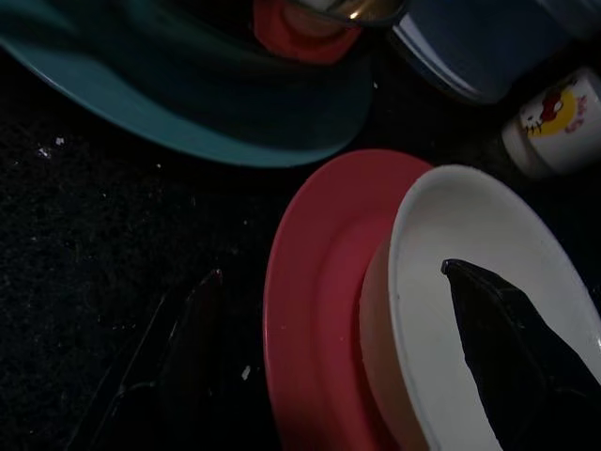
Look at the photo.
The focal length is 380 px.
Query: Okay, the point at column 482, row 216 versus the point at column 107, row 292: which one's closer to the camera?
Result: That would be the point at column 107, row 292.
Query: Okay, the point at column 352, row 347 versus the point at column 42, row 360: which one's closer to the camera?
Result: That would be the point at column 42, row 360.
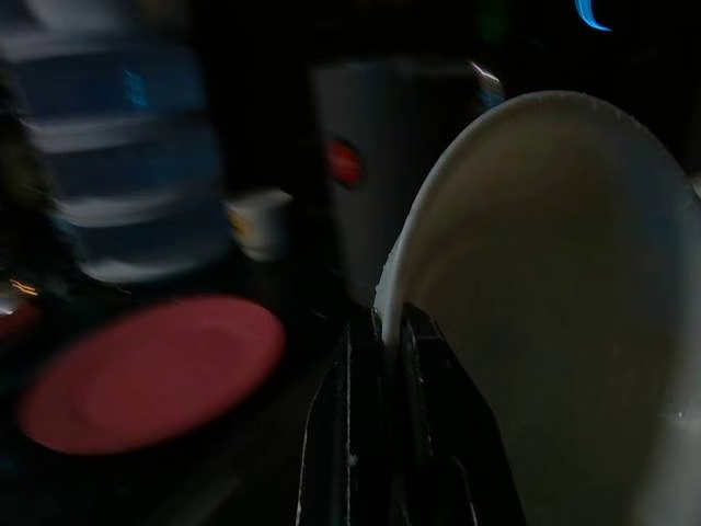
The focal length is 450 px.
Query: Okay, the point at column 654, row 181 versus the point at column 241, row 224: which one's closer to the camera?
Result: That would be the point at column 654, row 181.
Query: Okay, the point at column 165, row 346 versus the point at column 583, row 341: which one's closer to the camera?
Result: That would be the point at column 583, row 341.
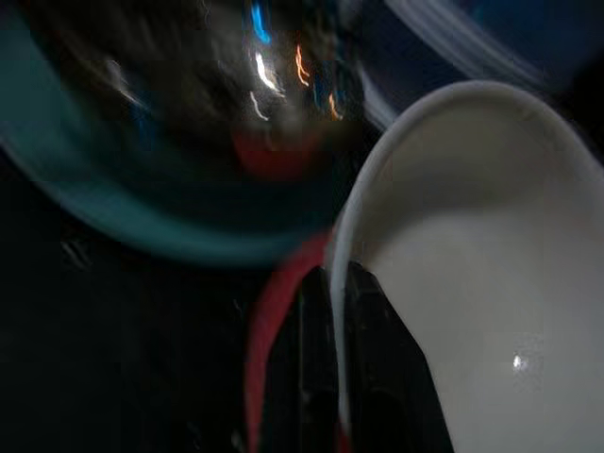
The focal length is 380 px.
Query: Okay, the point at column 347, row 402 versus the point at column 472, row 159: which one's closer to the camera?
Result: That would be the point at column 347, row 402.
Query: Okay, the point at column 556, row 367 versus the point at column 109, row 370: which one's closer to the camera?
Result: That would be the point at column 556, row 367.
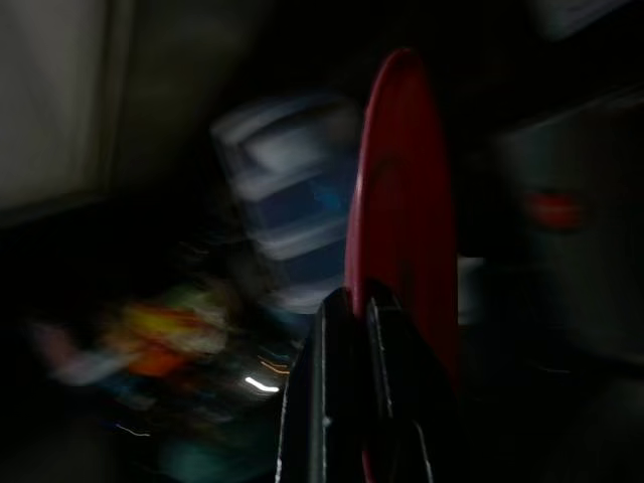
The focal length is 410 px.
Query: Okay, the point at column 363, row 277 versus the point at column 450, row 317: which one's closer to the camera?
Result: That would be the point at column 363, row 277.
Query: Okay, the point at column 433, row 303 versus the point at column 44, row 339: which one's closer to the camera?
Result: That would be the point at column 433, row 303.
